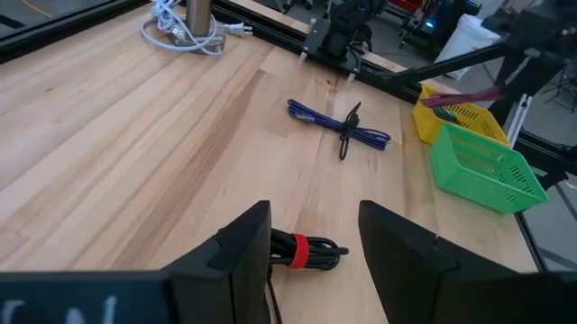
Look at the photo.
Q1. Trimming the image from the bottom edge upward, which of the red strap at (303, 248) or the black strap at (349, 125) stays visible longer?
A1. the black strap

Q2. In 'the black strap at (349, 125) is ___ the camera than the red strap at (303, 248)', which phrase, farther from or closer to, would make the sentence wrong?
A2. closer to

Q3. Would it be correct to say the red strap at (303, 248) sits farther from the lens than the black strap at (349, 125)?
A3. no

